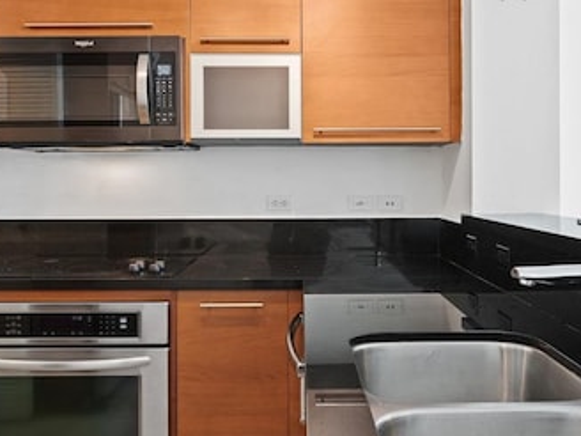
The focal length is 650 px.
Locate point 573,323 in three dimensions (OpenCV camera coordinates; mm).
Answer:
(609, 226, 1411)

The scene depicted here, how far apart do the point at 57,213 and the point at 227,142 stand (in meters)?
0.88

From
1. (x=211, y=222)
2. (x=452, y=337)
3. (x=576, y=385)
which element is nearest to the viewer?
(x=576, y=385)

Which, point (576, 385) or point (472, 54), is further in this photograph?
point (472, 54)

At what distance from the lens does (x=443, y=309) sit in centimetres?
178

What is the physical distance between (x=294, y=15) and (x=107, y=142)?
904mm

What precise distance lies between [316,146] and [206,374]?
1.11 metres

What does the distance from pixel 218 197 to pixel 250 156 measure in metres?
0.23

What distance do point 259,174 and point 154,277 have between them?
0.81 metres

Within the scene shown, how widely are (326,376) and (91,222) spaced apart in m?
2.03

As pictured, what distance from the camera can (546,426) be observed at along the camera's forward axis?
1018 mm

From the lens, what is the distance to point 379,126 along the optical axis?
8.61ft

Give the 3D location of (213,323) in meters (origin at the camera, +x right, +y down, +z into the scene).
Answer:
(-0.27, 0.37, 2.34)

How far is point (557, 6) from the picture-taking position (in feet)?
8.05

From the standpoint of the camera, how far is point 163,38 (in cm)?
253

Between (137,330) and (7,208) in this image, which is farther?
(7,208)

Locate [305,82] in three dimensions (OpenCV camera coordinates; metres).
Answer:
(0.06, -0.55, 2.62)

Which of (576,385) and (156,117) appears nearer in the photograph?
(576,385)

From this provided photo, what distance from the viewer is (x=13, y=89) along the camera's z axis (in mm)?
2548

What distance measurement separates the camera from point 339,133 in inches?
104

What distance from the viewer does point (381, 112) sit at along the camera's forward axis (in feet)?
8.60

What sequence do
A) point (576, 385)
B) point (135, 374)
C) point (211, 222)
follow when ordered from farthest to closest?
point (211, 222) > point (135, 374) > point (576, 385)

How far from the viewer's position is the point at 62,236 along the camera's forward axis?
2965mm
